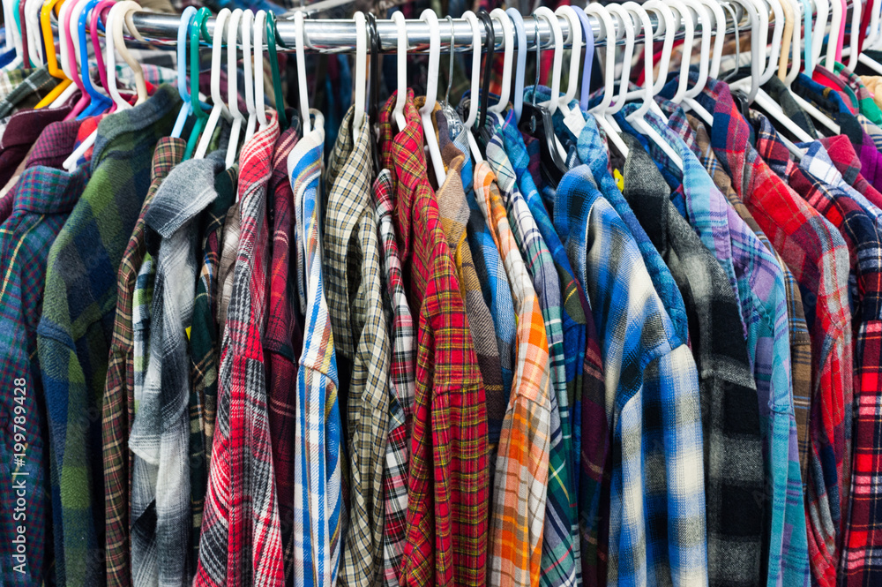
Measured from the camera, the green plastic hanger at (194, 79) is 66.4cm away.
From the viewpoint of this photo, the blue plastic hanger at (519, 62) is 69.4cm away.
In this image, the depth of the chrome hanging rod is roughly 66.2cm.
